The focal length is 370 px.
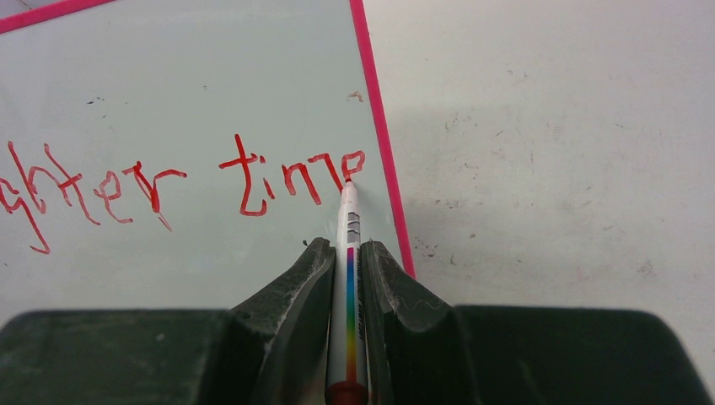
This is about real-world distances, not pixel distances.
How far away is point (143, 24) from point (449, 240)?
26.4cm

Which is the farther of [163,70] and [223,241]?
[223,241]

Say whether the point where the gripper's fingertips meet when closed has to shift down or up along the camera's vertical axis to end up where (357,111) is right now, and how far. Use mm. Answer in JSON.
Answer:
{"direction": "up", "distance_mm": 62}

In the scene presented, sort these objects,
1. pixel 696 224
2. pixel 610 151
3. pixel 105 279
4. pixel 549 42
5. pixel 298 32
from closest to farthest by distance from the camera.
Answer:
1. pixel 298 32
2. pixel 105 279
3. pixel 696 224
4. pixel 610 151
5. pixel 549 42

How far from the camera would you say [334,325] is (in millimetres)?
106

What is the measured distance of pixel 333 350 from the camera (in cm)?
10.0

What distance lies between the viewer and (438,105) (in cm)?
38.9

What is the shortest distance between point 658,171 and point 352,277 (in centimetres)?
32.6

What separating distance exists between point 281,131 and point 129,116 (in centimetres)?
8.2

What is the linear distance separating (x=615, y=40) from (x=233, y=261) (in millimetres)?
434

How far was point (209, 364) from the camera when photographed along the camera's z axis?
0.03 meters

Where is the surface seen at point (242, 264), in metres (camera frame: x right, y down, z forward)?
(-0.068, 0.038, 0.222)

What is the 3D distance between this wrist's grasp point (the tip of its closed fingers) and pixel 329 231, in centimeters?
5.9

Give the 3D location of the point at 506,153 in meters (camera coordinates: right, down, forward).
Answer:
(0.144, -0.046, 0.348)

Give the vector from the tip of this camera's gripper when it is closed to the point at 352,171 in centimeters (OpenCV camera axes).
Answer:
(0.2, -3.4, 4.3)

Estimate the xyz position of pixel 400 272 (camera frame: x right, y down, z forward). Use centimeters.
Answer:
(1.3, 2.0, 10.2)

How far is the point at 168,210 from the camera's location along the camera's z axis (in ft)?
0.69

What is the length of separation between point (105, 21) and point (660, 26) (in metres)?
0.49

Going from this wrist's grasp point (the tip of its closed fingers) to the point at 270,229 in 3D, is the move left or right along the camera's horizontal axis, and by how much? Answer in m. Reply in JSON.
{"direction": "left", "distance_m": 0.045}

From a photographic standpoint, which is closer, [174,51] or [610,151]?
[174,51]

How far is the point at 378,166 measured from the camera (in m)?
0.19

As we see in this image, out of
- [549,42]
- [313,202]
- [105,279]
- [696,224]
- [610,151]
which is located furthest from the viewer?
[549,42]

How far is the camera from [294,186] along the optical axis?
0.651ft

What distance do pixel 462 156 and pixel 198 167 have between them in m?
0.25

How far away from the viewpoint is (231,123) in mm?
188

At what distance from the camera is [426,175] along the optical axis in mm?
355
